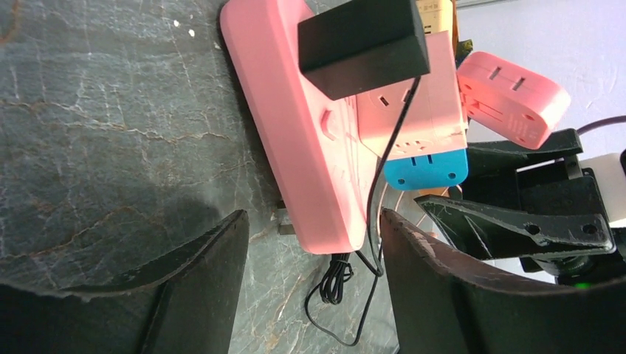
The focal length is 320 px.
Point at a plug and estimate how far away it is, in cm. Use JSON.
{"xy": [440, 169], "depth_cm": 25.0}
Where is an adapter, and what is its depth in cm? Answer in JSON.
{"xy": [362, 42], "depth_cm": 12.3}
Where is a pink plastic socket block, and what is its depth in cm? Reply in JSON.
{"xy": [322, 164], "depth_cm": 14.6}
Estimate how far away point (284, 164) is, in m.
0.152
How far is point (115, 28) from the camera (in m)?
0.104
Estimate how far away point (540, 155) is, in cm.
26.0
